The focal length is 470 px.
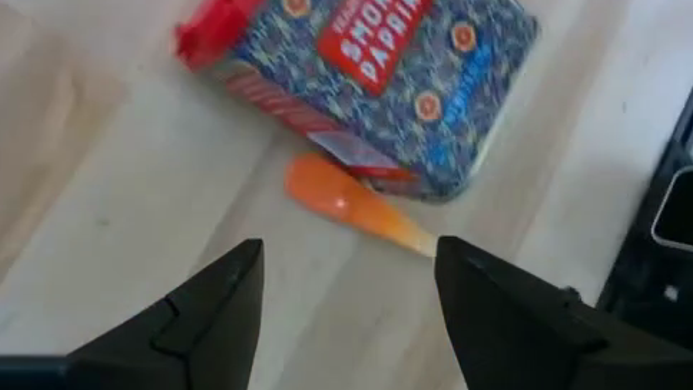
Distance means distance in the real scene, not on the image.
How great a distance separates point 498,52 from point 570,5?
0.11 meters

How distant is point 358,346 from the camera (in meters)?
0.18

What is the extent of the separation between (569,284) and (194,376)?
0.21 metres

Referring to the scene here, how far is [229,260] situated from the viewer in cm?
9.0

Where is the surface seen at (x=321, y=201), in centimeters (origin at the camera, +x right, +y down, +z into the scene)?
(-0.9, 0.2, 15.8)

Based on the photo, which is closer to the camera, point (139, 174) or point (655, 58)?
point (139, 174)

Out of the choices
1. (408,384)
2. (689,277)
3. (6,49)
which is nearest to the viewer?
(6,49)

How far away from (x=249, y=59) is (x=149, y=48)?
4.7 cm

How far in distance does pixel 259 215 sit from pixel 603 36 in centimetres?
18.5

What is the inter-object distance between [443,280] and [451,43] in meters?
0.06

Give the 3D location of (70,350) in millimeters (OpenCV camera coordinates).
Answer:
(-79, 44, 128)

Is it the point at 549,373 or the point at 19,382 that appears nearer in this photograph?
the point at 19,382

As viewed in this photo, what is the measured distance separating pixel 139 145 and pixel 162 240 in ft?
0.10

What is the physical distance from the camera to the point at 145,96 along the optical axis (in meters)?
0.13

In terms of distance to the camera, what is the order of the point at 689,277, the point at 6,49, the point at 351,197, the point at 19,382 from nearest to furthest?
the point at 19,382 < the point at 6,49 < the point at 351,197 < the point at 689,277

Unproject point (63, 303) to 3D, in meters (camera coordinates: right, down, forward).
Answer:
(-0.080, 0.031, 0.126)

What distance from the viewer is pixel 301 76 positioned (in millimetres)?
106

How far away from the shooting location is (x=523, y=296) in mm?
77

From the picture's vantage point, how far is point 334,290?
16.8cm

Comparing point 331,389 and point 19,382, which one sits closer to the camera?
point 19,382

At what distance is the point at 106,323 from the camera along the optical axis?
13.2 cm

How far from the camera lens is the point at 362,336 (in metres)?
0.18

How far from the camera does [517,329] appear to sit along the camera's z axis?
7.5cm
